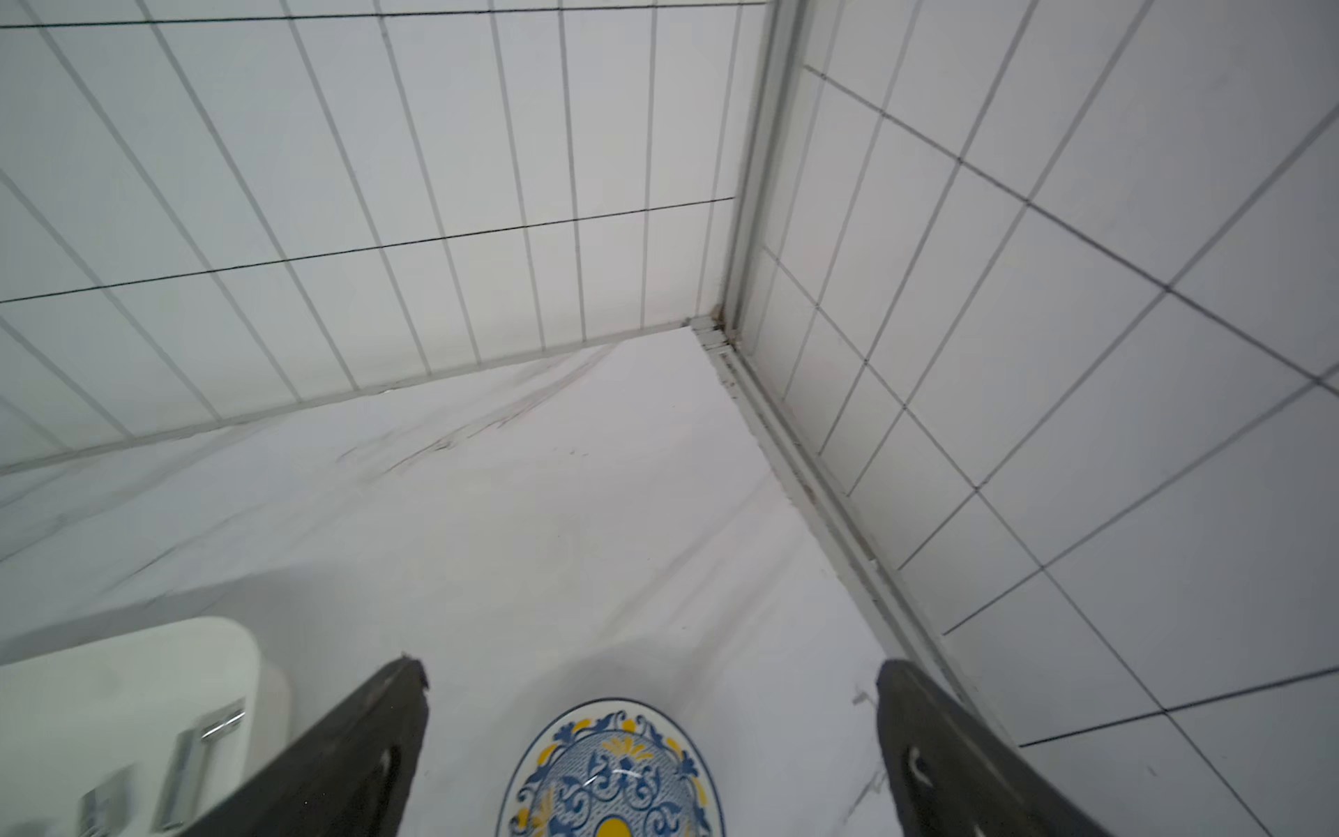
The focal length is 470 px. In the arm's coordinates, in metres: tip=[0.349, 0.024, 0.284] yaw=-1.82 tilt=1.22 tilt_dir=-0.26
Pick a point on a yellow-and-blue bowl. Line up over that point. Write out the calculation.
Yellow-and-blue bowl: pixel (617, 768)
Spot straight below the gripper: (639, 817)
Gap right in the picture ≈ -0.015 m
Gap up in the picture ≈ 0.021 m
Picture right, in the arm's axes = (cos(yaw), sin(yaw)) = (cos(-1.82), sin(-1.82)) = (-0.247, -0.969)
Picture up, in the arm's axes = (-sin(yaw), cos(yaw)) = (0.969, -0.247)
Move = gap right · picture right + gap up · picture up = -0.015 · (-0.247, -0.969) + 0.021 · (0.969, -0.247) = (0.024, 0.009) m
Goal = tip + move = (0.349, 0.024) + (0.024, 0.009) = (0.373, 0.033) m
Length of the move = √(0.024² + 0.009²) = 0.026 m
Lined up before moving (within 0.02 m)? 0.026 ≥ 0.02, so no
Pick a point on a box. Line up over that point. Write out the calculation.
Box: pixel (145, 667)
Spot straight below the gripper: (639, 817)
Gap right in the picture ≈ -0.333 m
Gap up in the picture ≈ 0.068 m
Picture right, in the arm's axes = (cos(yaw), sin(yaw)) = (cos(-1.82), sin(-1.82)) = (-0.247, -0.969)
Picture up, in the arm's axes = (-sin(yaw), cos(yaw)) = (0.969, -0.247)
Move = gap right · picture right + gap up · picture up = -0.333 · (-0.247, -0.969) + 0.068 · (0.969, -0.247) = (0.148, 0.306) m
Goal = tip + move = (0.349, 0.024) + (0.148, 0.306) = (0.497, 0.330) m
Length of the move = √(0.148² + 0.306²) = 0.340 m
Lined up before moving (within 0.02 m)? 0.340 ≥ 0.02, so no
